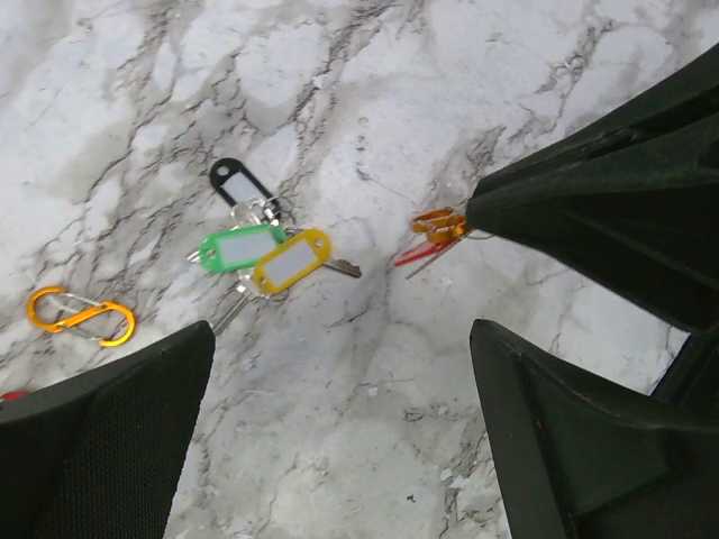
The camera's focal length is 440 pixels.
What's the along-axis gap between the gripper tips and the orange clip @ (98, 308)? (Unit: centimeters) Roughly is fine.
Close to 5 cm.
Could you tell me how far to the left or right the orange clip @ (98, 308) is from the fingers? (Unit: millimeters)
From here, 129 mm to the left.
